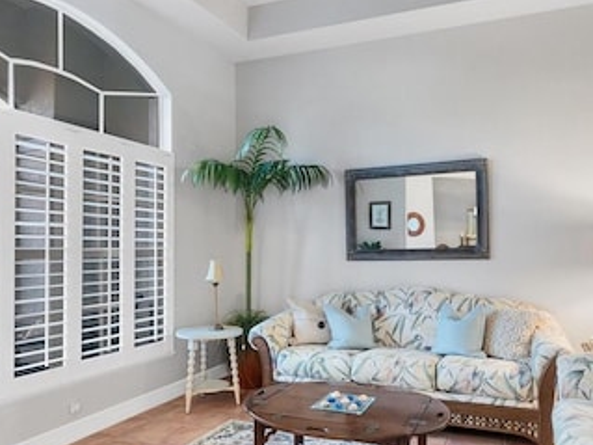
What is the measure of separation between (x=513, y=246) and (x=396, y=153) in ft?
4.27

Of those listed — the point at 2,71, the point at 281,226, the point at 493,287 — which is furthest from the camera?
the point at 281,226

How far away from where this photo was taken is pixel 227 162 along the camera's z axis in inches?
200

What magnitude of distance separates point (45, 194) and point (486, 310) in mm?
3182

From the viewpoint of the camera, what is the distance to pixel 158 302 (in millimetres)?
4197

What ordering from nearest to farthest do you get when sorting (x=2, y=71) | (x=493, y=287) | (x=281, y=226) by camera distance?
(x=2, y=71) < (x=493, y=287) < (x=281, y=226)

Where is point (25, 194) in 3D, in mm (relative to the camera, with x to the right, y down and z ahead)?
(-1651, -163, 3198)

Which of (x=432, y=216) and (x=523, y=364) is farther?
(x=432, y=216)

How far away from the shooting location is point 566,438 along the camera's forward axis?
1.99m

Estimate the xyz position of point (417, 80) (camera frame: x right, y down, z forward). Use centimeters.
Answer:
(110, -125, 445)

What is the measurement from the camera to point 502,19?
4.16m

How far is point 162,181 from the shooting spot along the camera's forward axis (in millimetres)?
4296

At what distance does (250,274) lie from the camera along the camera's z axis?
4841 millimetres

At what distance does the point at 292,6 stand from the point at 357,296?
2644 mm

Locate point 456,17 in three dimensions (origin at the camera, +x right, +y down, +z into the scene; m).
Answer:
(1.35, -1.70, 4.16)

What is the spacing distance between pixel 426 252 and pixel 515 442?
1.66m

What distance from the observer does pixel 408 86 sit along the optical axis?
449cm

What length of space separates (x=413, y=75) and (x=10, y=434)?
4027 mm

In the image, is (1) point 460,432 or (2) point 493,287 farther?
(2) point 493,287

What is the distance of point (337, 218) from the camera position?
15.5 ft

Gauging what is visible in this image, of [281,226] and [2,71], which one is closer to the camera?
[2,71]

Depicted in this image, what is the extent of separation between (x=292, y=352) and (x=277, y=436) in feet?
2.15

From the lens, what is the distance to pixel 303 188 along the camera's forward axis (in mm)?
4843
